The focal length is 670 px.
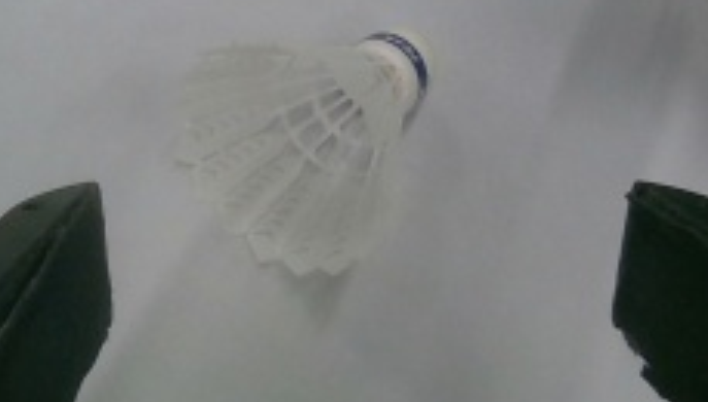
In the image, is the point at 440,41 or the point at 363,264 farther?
the point at 440,41

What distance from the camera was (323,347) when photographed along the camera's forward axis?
186mm

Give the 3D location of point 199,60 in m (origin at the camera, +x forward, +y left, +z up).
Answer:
(0.196, 0.046, 0.042)

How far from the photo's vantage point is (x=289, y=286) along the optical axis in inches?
7.37

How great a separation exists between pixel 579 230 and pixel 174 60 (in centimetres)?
14.6

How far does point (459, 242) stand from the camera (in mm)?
215

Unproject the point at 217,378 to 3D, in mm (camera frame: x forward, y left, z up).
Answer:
(172, 35, -46)

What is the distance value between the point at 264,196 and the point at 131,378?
0.061 metres

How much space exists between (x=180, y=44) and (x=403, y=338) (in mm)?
108

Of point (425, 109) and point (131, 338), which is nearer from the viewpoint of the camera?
point (131, 338)

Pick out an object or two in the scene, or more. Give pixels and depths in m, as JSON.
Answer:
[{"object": "shuttlecock", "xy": [307, 159], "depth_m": 0.201}]

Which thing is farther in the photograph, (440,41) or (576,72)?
(576,72)

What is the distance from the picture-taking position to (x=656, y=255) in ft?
0.276

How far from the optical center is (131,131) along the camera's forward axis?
0.181 metres

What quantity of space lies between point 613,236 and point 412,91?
99 mm

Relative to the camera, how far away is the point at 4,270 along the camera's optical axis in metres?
0.062

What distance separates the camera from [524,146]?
237 millimetres

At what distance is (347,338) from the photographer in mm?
190
